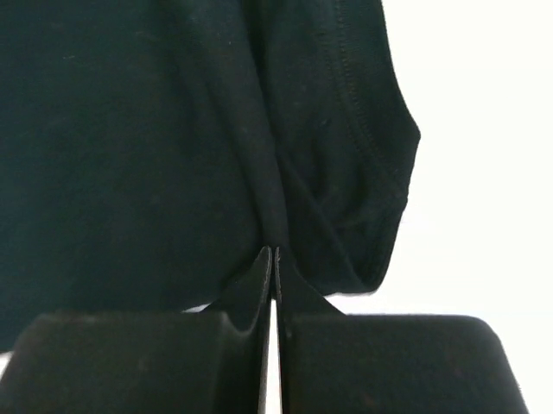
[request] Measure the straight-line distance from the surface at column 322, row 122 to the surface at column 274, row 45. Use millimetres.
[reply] 41 millimetres
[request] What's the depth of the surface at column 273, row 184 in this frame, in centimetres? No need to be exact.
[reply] 17 centimetres
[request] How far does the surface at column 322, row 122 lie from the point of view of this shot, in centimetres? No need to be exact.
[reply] 16 centimetres
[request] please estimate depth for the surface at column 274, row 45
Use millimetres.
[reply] 154 millimetres
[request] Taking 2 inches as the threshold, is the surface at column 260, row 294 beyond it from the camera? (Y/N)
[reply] Y
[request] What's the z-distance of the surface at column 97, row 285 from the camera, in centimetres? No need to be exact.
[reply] 17 centimetres
